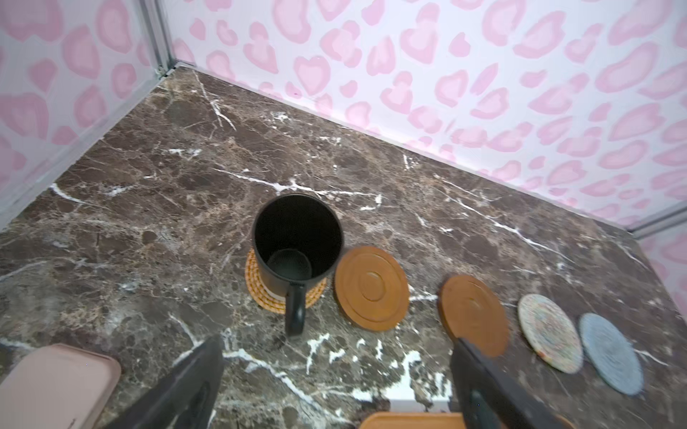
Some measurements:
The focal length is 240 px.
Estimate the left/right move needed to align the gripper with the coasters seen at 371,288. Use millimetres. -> 54mm right.
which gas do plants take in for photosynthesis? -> carbon dioxide
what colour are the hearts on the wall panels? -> pink
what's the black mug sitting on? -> a round tan coaster
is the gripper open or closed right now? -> open
